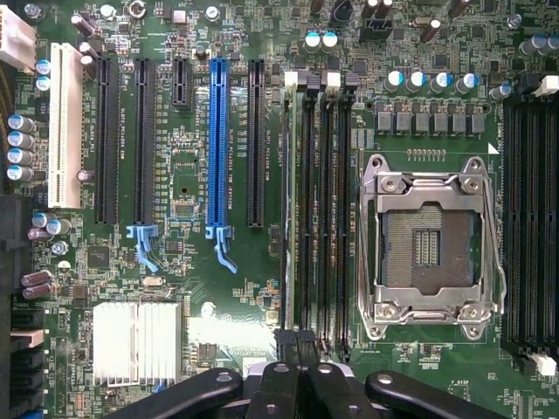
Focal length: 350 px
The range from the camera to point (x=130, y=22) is 19.2 cm.
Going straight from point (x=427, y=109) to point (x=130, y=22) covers 17.5 cm.
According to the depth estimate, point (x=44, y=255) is 19.0 cm from the camera.
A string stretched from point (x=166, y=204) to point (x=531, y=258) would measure 20.7 cm.
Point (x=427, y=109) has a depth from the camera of 19.3 cm.
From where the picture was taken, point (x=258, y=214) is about 18.8 cm away.
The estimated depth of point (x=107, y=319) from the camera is 18.0 cm.
